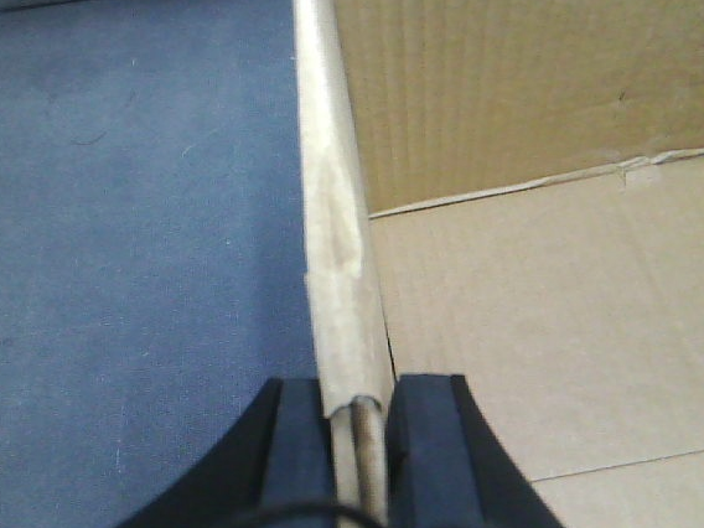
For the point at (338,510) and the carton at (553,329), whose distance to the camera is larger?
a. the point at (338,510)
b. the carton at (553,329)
b
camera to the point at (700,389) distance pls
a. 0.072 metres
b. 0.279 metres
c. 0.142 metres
b
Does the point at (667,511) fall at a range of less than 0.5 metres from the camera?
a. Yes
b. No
a
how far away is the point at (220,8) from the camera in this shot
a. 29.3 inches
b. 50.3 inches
a
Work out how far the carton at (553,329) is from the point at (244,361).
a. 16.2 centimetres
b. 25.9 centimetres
b
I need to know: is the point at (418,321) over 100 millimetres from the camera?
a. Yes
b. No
a
